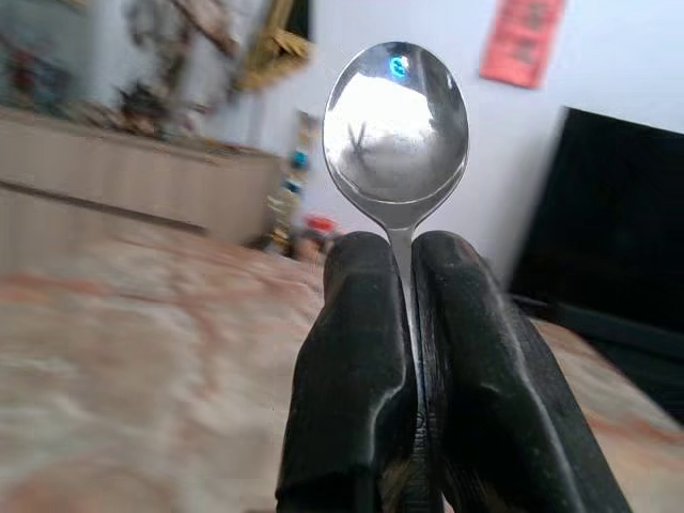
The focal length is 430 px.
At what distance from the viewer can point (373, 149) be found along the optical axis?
4.70 inches

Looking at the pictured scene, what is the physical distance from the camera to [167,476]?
0.29 m

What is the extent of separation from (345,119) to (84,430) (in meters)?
0.32

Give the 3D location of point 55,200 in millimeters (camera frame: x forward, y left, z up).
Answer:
(1001, 670, 111)

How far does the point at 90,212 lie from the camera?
1001 millimetres

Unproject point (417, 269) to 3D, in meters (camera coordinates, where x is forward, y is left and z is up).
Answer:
(0.090, -0.016, -0.005)

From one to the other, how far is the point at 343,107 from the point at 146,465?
29.3cm

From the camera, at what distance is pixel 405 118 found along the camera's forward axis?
0.12 m

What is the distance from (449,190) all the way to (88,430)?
0.33m

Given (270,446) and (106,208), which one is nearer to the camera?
(270,446)

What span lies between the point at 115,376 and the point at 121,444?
8.9cm

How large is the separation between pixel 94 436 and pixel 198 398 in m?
0.09

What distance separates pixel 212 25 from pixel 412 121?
130.1 centimetres

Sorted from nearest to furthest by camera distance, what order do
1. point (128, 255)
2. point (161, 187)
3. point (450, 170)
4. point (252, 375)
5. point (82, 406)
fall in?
point (450, 170) → point (82, 406) → point (252, 375) → point (128, 255) → point (161, 187)

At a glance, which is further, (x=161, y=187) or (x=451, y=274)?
(x=161, y=187)

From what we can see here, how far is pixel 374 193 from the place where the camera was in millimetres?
118

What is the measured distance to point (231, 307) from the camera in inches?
23.10

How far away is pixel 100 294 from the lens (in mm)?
535

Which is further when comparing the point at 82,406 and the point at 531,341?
the point at 82,406

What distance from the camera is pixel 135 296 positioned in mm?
550

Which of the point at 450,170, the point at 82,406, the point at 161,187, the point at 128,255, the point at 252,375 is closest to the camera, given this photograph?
the point at 450,170

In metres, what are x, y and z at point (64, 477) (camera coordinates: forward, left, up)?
(0.274, 0.177, -0.148)

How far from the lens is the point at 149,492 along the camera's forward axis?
0.906 ft
